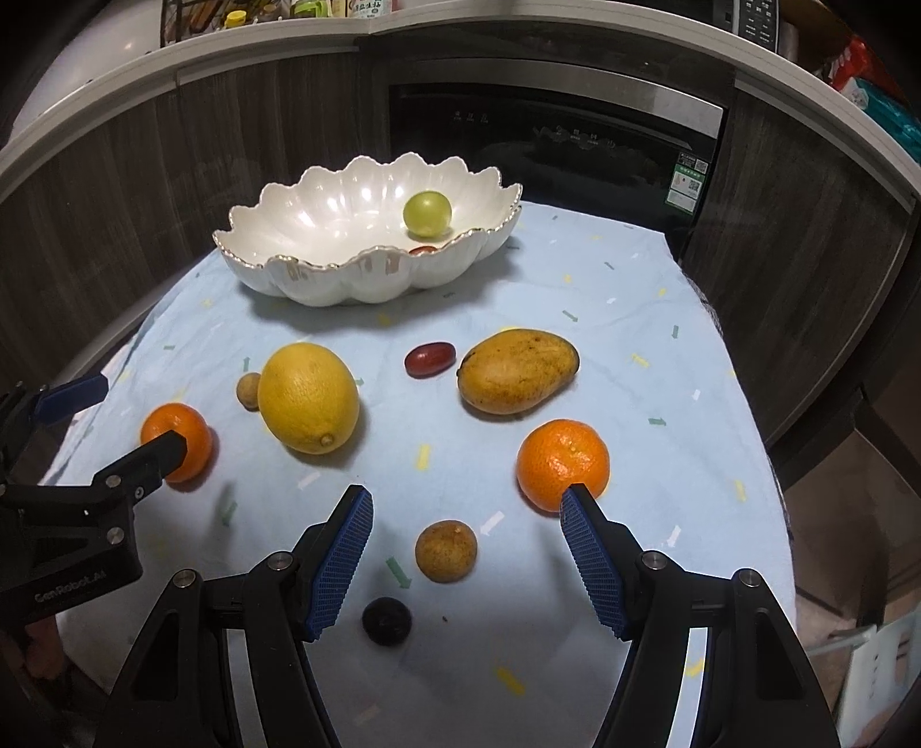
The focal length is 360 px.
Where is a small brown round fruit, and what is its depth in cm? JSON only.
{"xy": [446, 546], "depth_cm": 13.2}
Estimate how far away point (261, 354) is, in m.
0.229
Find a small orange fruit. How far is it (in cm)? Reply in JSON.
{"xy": [564, 453], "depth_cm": 15.0}
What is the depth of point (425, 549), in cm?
13.3
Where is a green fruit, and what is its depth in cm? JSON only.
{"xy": [426, 211], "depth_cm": 30.2}
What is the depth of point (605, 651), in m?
0.116
